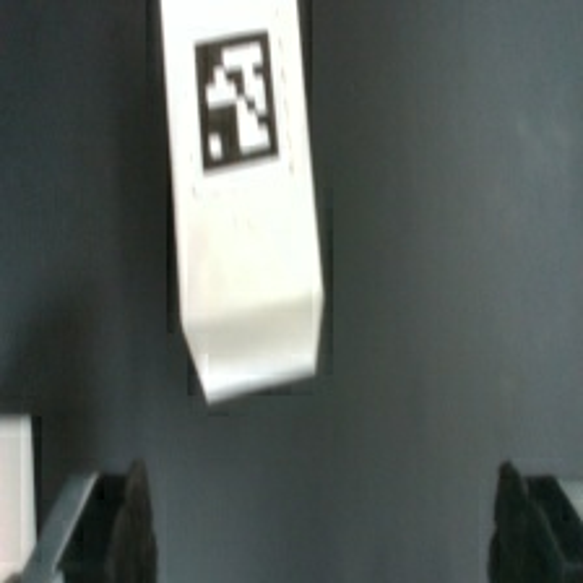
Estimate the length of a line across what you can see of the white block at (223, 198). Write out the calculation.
Actual span: about 3.2 cm
Edge pixels: (176, 202), (311, 193)
Span in the image = sqrt((311 - 176)^2 + (202 - 193)^2) = 135 px
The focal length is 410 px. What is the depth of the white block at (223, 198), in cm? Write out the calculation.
Depth = focal length * actual span / span in the image = 410 * 3.2 / 135 = 9.7 cm
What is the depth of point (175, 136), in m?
0.100
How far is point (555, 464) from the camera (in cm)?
13.4
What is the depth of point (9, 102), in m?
0.136
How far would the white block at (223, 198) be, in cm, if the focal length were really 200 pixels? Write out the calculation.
Depth = focal length * actual span / span in the image = 200 * 3.2 / 135 = 4.7 cm
